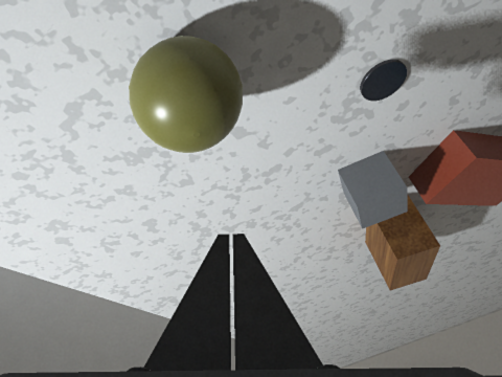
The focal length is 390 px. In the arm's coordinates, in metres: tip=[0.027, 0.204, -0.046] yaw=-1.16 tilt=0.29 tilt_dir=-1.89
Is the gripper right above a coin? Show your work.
Coin: at (383, 80)
Where the gripper would land: (206, 144)
Error right in the image ≈ 0.087 m
Error up in the image ≈ -0.005 m, ignoring height (the point only appears above the landing spot because of the viewpoint)
Image right, in the arm's axes = (cos(yaw), sin(yaw)) = (cos(-1.16), sin(-1.16)) = (0.399, -0.917)
Image up, in the arm's axes = (-sin(yaw), cos(yaw)) = (0.917, 0.399)
Move = error right · image right + error up · image up = 0.087 · (0.399, -0.917) + (-0.005) · (0.917, 0.399) = (0.030, -0.082) m
Target = tip + move = (0.027, 0.204) + (0.030, -0.082) = (0.057, 0.122) m
Distance to move = √(0.030² + (-0.082)²) = 0.087 m
Lined up (within 0.02 m)? 0.087 ≥ 0.02, so no
